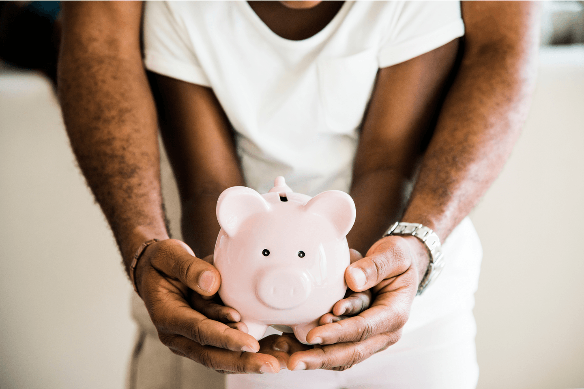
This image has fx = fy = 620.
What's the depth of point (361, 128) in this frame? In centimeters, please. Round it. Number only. 82
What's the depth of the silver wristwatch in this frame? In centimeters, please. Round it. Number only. 67
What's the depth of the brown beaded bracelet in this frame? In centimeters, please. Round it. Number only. 65
